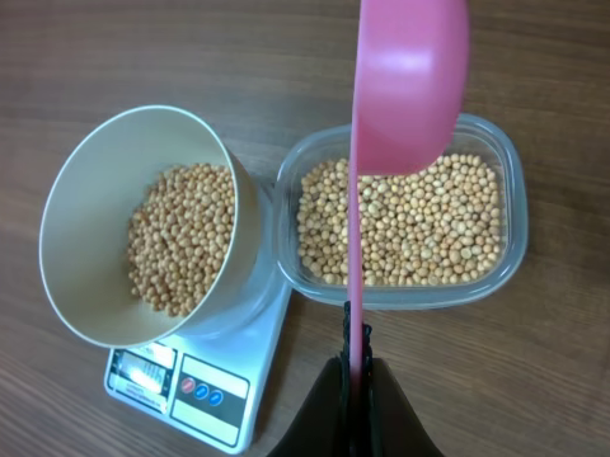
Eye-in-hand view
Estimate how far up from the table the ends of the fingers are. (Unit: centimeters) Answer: The tips are 22.1 cm up.
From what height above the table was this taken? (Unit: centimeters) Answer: It's 31.6 cm up.
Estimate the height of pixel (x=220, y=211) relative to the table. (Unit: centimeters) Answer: Its height is 5.4 cm.
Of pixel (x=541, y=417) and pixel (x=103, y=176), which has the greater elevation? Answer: It's pixel (x=103, y=176).
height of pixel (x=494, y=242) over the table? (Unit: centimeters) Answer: It's 2.9 cm up.
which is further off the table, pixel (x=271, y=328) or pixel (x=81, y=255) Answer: Pixel (x=81, y=255) is higher.
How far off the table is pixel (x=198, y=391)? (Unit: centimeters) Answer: It's 1.9 cm up.
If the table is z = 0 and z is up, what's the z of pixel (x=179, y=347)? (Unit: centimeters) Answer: It's 2.2 cm up.
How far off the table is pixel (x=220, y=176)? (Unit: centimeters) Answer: Its height is 5.1 cm.
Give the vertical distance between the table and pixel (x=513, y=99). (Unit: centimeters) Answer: It's 0.0 cm up.
